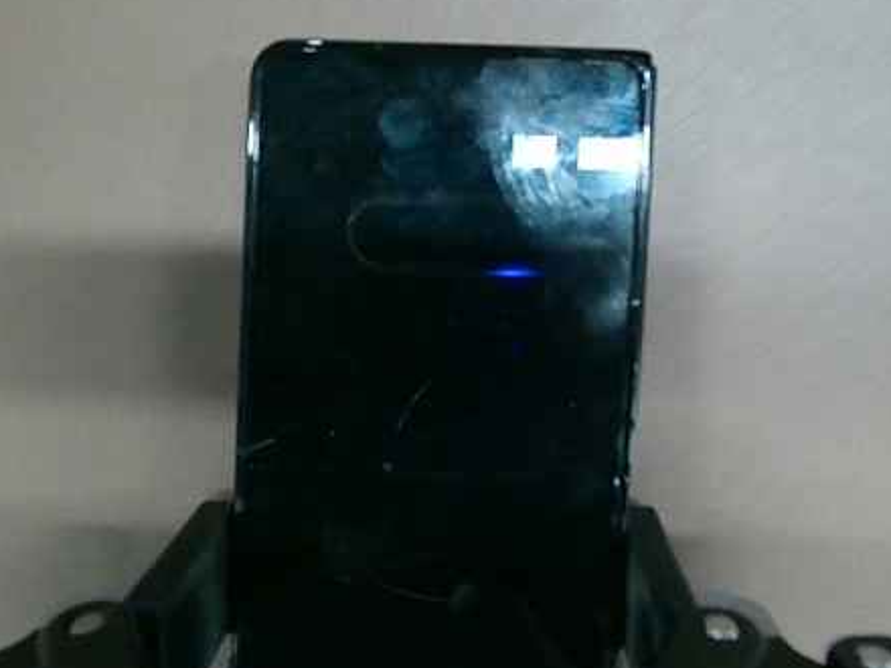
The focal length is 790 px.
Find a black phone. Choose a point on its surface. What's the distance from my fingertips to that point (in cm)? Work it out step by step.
Where the fingertips would meet: at (433, 533), depth ≈ 16.4 cm
Black phone: at (442, 300), depth ≈ 12.5 cm
Ahead = object depth - fingertip depth = 12.5 - 16.4 = -3.9 cm
Right of the fingertips ≈ 0.4 cm
Down from the fingertips ≈ -5.1 cm
Distance = √(ahead² + right² + down²) = √((-3.9)² + 0.4² + (-5.1)²) = 6.4 cm
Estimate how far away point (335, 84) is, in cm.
12.5
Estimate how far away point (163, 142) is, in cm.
15.5
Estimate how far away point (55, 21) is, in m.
0.154
